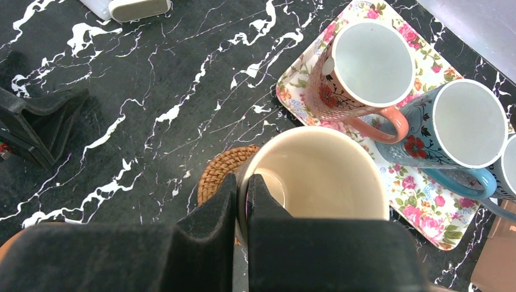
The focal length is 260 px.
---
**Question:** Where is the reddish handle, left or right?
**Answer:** right

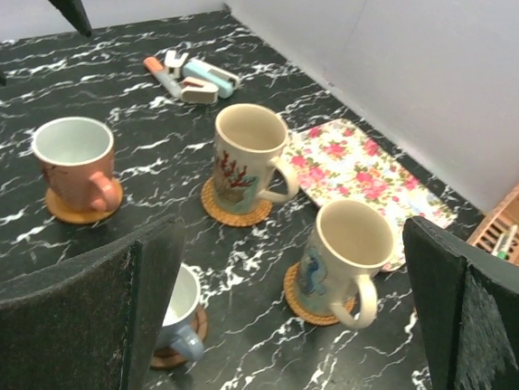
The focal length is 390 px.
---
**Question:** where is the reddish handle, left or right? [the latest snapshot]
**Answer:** left

